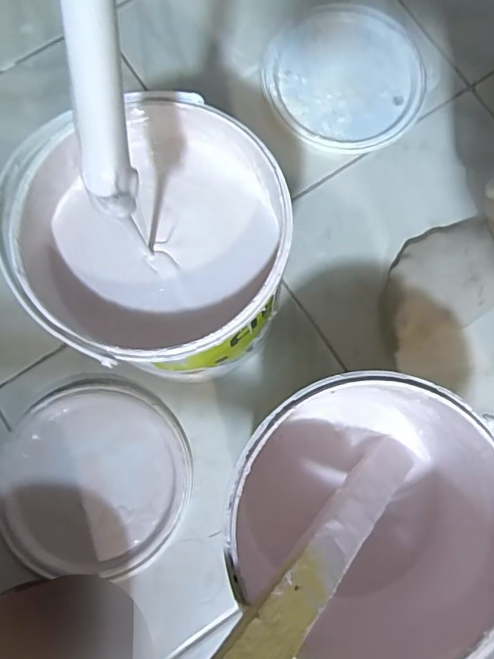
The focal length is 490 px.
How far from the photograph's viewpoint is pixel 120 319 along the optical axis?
360 millimetres

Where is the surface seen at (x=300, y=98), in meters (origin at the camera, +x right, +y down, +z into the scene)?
(0.059, -0.249, 0.537)

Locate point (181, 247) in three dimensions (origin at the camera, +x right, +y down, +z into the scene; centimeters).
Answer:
(-4.7, -6.0, 36.5)

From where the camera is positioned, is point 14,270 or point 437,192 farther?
point 437,192

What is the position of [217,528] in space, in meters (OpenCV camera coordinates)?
(-0.027, 0.185, 0.455)

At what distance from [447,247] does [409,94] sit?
188 millimetres

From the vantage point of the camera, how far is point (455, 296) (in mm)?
450

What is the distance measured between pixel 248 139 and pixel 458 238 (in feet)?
0.820

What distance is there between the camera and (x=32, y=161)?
13.20 inches

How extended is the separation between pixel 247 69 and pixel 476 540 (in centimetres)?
51.0

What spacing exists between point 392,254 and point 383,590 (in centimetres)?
31.5

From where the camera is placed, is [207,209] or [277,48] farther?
[277,48]

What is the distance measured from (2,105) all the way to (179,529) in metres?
0.482

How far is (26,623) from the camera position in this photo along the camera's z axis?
16.08 inches

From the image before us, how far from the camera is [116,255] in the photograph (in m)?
0.366

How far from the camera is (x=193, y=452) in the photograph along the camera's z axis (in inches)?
18.33

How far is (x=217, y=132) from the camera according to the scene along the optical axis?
355 mm

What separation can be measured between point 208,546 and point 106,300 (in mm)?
245

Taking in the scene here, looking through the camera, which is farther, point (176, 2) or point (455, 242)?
point (176, 2)

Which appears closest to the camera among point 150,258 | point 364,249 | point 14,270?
point 14,270

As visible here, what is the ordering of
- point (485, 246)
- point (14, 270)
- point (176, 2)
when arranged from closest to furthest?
point (14, 270), point (485, 246), point (176, 2)

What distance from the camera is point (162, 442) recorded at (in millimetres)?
467

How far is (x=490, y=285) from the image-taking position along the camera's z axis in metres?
0.444
